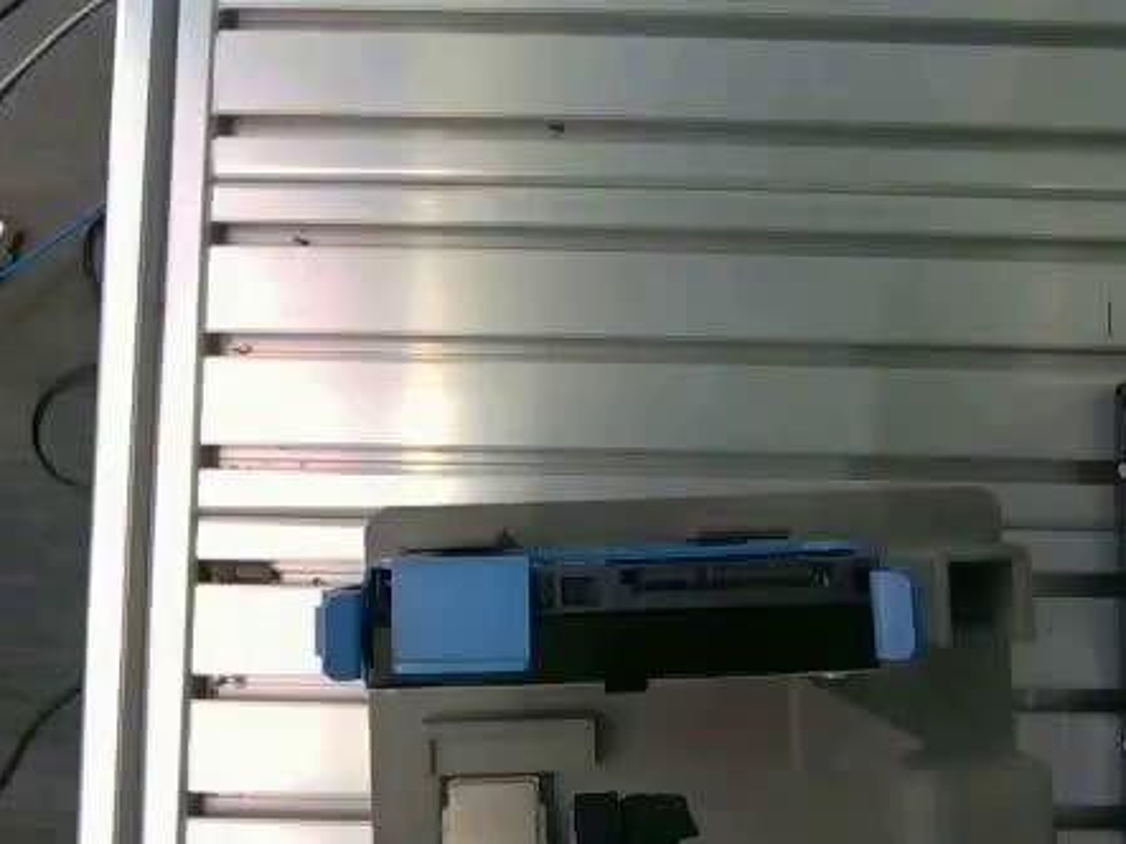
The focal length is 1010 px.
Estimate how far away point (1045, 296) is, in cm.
36.0
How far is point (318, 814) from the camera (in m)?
0.346
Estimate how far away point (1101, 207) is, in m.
0.363
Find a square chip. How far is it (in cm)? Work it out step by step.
Position in the image: (491, 830)
Opposite edges: (443, 830), (545, 830)
Size in the image = 545 - 443 = 102 px
True size: about 3.3 cm
Distance from the camera = focal length * true size / size in the image = 1010 * 3.3 / 102 = 32.7 cm
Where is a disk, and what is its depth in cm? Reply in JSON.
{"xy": [616, 611], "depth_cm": 19.5}
